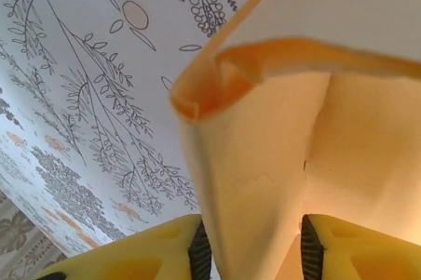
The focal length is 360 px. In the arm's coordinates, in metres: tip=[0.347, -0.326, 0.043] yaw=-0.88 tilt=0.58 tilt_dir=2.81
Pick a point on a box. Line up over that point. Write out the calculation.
Box: pixel (395, 154)
Where the gripper would land: (256, 230)
Gap right in the image ≈ 0.025 m
Gap up in the image ≈ 0.018 m
Image right, in the arm's axes = (cos(yaw), sin(yaw)) = (cos(-0.88), sin(-0.88)) = (0.637, -0.771)
Image up, in the arm's axes = (-sin(yaw), cos(yaw)) = (0.771, 0.637)
Move = gap right · image right + gap up · image up = 0.025 · (0.637, -0.771) + 0.018 · (0.771, 0.637) = (0.030, -0.008) m
Target = tip + move = (0.347, -0.326) + (0.030, -0.008) = (0.377, -0.334) m
Length of the move = √(0.030² + (-0.008)²) = 0.031 m
Lined up before moving (within 0.02 m)? 0.031 ≥ 0.02, so no
